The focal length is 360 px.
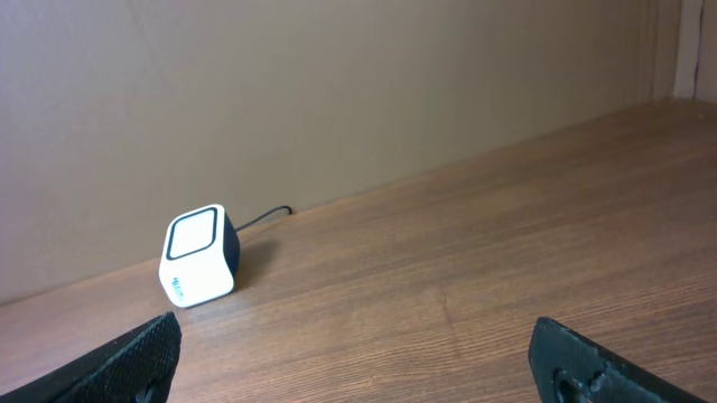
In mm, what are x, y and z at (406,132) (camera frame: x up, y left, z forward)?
(110, -83, 593)

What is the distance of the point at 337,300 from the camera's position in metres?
0.398

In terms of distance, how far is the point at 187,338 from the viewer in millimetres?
422

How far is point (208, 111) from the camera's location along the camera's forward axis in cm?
56.2

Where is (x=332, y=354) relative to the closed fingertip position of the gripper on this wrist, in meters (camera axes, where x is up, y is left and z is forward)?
(-0.107, 0.021, 0.237)

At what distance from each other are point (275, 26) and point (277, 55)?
39 mm

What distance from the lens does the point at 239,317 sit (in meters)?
0.428

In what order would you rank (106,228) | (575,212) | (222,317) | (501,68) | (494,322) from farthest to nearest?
(106,228) → (501,68) → (222,317) → (575,212) → (494,322)

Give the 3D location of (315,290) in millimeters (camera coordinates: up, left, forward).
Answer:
(-106, 47, 427)

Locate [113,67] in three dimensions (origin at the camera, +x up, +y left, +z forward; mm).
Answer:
(194, 354, 528)

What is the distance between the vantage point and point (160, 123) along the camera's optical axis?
0.566 meters

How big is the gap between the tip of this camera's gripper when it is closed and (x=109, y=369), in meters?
0.054

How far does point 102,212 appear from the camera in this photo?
0.626m

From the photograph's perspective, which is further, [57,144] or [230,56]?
[57,144]

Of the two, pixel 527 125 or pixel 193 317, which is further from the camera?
pixel 527 125

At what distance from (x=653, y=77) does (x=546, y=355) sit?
68.8 cm

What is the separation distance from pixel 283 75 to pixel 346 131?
0.419ft

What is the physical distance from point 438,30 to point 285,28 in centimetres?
22.2

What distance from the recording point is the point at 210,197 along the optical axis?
0.626 meters

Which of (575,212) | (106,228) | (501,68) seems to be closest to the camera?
(575,212)

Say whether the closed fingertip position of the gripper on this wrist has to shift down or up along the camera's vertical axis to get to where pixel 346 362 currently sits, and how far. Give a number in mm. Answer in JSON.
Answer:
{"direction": "down", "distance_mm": 108}

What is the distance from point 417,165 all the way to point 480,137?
11.2cm

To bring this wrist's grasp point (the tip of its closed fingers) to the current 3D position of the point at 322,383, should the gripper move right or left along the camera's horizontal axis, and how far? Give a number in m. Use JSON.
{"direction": "left", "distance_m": 0.028}

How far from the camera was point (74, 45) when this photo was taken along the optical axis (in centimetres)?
51.3

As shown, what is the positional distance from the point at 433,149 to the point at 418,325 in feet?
1.142

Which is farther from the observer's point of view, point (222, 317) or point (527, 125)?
point (527, 125)

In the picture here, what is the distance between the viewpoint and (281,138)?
587 millimetres
